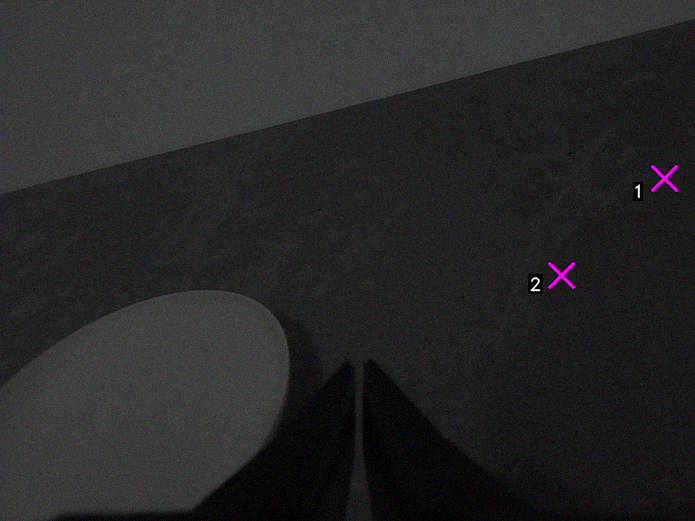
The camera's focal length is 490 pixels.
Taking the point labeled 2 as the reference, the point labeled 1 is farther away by 56 millimetres.
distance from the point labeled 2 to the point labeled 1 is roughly 136 millimetres
